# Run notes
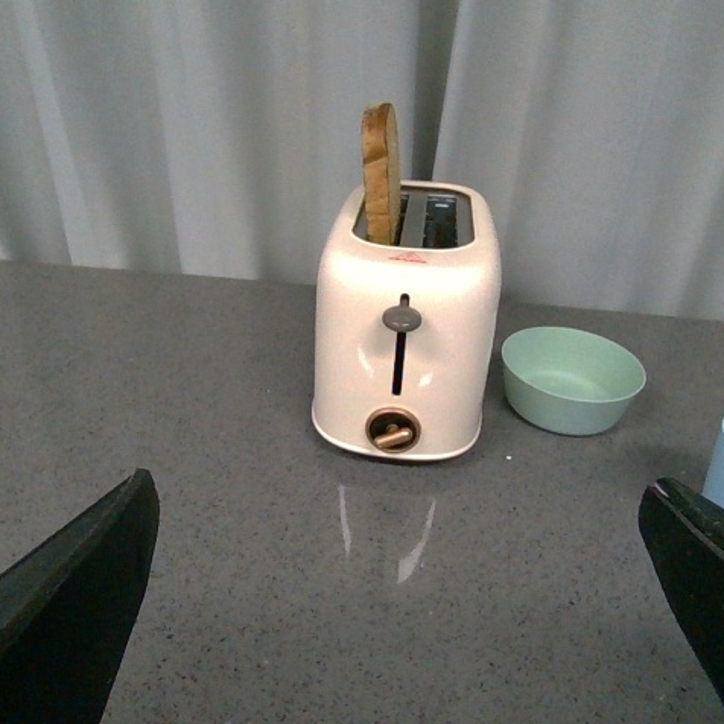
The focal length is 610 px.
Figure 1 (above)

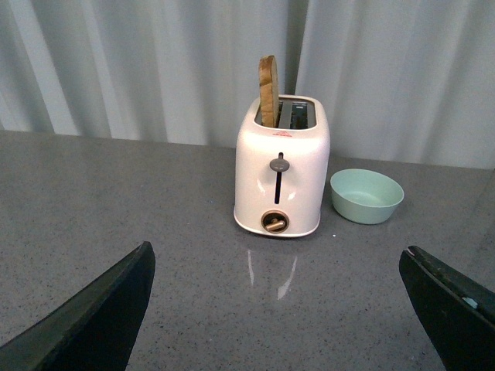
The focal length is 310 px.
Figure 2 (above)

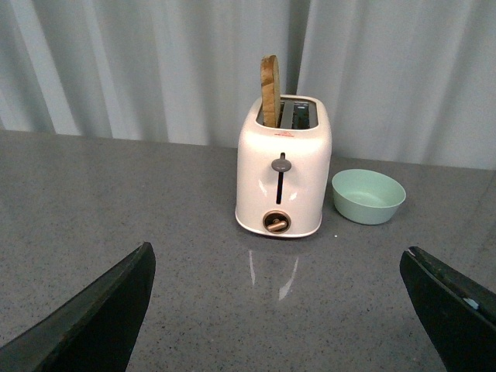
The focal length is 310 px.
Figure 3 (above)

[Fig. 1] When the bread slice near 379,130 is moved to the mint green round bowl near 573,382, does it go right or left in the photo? right
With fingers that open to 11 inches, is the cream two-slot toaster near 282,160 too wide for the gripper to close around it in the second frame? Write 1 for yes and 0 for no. 0
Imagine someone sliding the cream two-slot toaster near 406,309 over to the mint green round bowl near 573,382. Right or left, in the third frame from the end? right
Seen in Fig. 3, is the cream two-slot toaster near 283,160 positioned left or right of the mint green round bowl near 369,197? left
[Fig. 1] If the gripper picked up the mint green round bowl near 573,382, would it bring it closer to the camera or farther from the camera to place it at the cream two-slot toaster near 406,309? closer
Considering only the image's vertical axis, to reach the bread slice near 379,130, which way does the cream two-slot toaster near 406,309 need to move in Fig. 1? up
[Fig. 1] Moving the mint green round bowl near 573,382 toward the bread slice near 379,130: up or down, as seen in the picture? up
